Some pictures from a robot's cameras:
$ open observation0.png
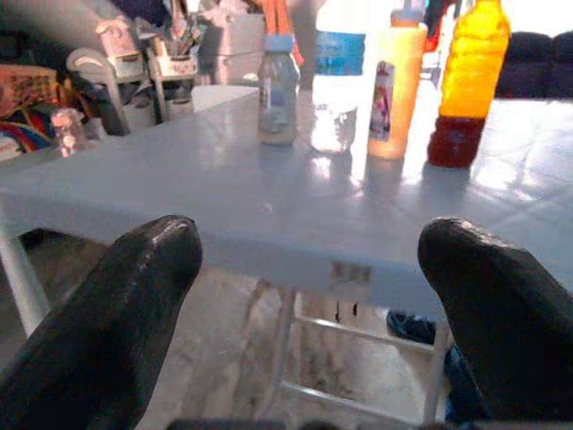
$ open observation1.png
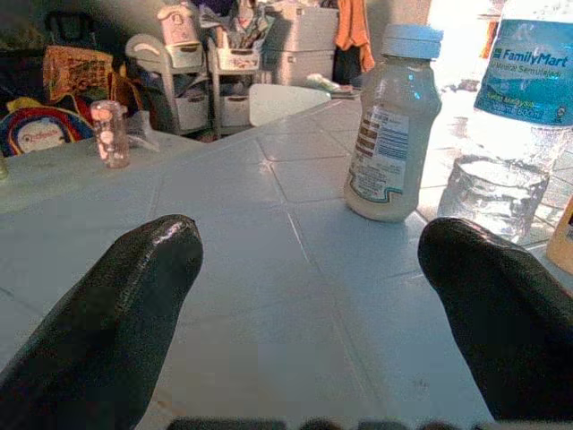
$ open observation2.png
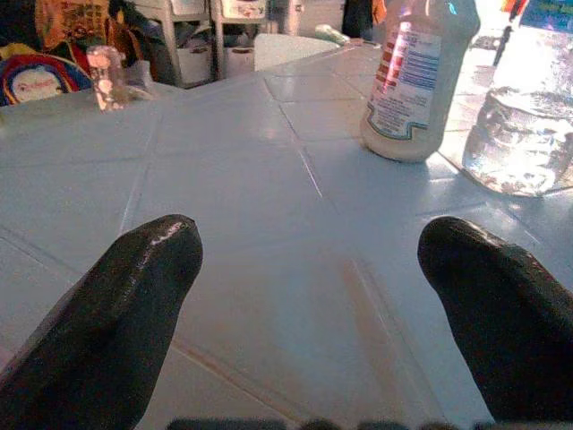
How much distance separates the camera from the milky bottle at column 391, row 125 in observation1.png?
0.254 metres
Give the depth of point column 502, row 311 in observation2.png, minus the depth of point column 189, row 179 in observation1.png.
-0.276 metres
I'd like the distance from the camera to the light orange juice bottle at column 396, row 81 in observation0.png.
0.400 metres
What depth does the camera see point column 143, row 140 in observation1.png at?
1.188 metres
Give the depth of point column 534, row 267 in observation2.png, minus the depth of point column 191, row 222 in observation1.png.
-0.029 metres
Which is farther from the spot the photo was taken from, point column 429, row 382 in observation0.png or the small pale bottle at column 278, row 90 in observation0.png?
point column 429, row 382 in observation0.png
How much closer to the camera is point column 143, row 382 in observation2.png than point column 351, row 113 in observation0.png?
0.371 metres
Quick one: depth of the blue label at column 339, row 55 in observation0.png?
0.406 metres
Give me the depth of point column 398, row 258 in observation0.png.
0.250 metres
